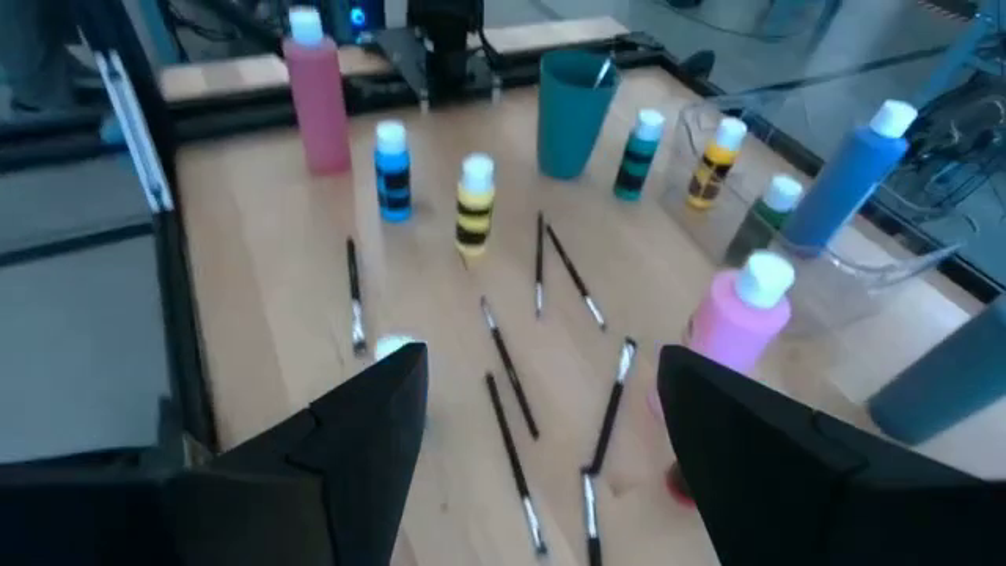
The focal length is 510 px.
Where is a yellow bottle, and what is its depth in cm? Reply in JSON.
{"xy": [717, 159], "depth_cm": 54.3}
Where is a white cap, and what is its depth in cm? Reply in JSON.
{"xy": [766, 275], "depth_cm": 29.6}
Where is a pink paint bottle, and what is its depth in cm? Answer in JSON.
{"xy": [308, 47], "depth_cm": 47.9}
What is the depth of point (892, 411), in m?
0.41
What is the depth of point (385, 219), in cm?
53.1
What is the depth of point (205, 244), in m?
0.49
